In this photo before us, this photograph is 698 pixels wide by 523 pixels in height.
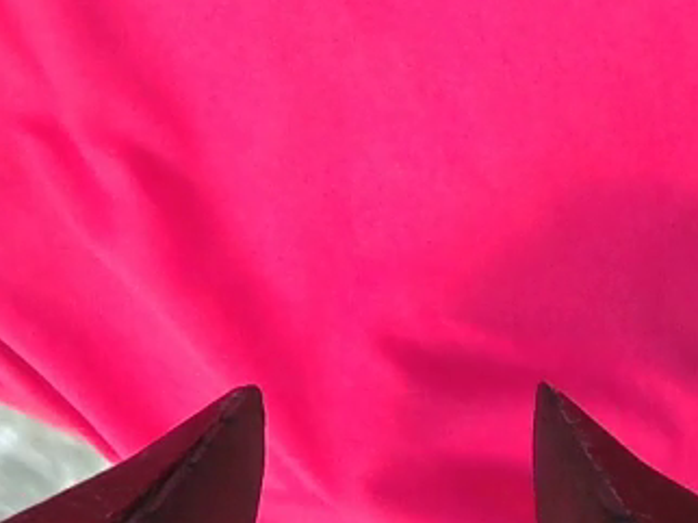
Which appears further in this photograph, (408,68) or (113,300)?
(113,300)

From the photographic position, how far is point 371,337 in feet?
0.652

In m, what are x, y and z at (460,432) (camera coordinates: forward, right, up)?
(0.202, 0.027, -0.041)

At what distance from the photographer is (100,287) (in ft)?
0.713

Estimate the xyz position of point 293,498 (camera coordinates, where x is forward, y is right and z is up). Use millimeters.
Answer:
(228, -15, -63)

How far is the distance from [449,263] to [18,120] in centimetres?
10.5

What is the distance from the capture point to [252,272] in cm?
20.3

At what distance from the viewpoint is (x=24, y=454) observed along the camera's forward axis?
262 millimetres

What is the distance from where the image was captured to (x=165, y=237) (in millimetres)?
206

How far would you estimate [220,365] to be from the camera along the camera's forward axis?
0.703ft

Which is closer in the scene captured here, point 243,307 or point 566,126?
point 566,126

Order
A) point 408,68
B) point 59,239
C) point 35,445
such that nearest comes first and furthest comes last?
point 408,68 → point 59,239 → point 35,445

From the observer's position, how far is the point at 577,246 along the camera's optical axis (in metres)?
0.168

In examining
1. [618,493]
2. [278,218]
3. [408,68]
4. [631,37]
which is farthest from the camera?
[278,218]

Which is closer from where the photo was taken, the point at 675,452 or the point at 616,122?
the point at 616,122

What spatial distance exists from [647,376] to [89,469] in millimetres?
165

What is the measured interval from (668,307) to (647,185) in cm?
2.5

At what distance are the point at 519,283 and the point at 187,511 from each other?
96 mm

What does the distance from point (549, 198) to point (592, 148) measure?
0.014m

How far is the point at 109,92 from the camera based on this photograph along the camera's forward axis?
0.190m

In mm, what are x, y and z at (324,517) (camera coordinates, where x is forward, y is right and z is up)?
(226, -7, -68)

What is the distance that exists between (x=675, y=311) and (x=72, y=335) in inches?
6.01

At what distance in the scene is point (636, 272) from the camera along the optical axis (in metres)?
0.164
